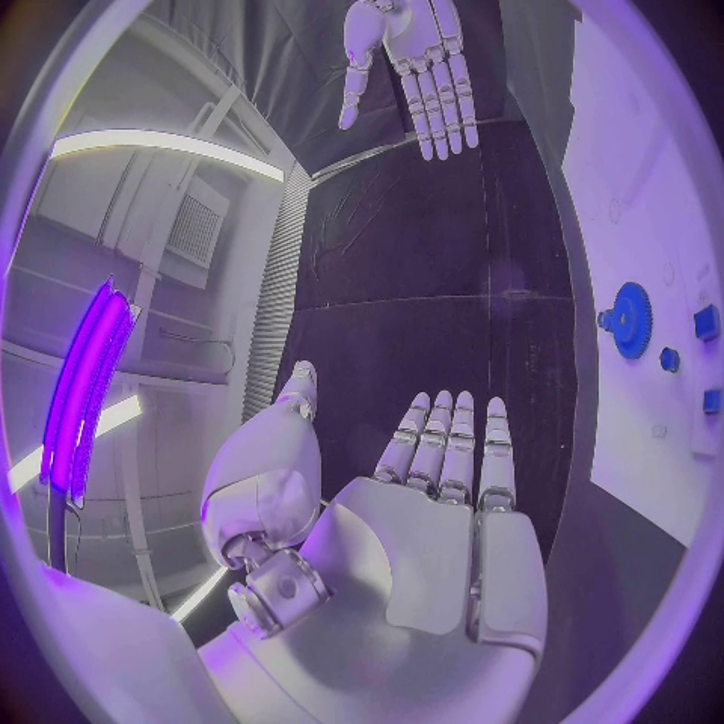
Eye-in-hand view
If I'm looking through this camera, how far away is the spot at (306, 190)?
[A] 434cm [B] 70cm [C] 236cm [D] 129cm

[D] 129cm

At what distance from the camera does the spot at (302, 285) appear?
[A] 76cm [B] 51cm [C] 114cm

[C] 114cm

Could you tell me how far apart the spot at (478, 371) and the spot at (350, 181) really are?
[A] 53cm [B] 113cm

[B] 113cm

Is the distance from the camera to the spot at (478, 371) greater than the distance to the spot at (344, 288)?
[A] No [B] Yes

[A] No

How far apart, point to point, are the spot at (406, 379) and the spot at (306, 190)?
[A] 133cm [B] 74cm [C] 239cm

[A] 133cm

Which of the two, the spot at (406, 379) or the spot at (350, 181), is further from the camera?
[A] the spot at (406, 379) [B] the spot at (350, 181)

[B] the spot at (350, 181)

